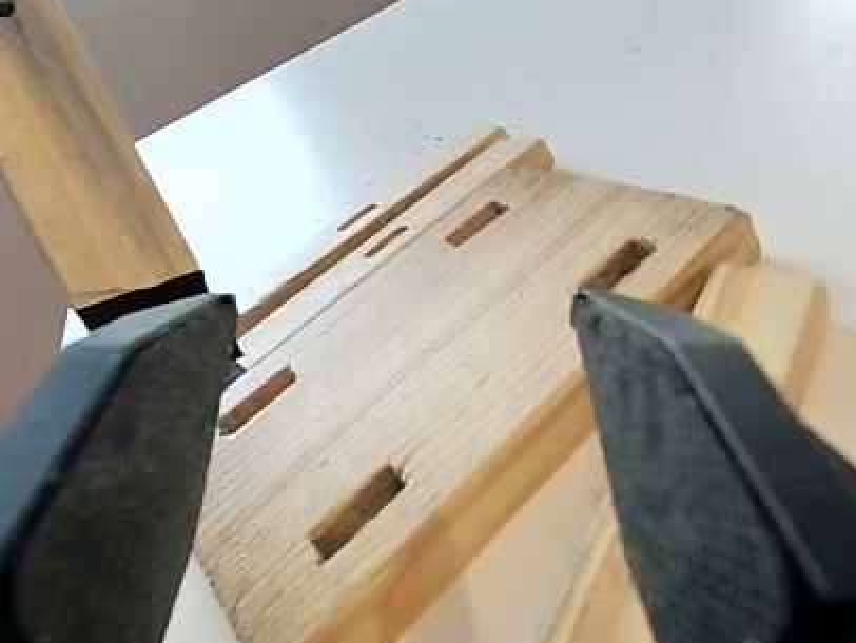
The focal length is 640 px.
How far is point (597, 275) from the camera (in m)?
0.23
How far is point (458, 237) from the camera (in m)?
0.29
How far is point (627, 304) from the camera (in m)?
0.09
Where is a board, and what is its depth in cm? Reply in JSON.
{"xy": [412, 403], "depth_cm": 22.2}
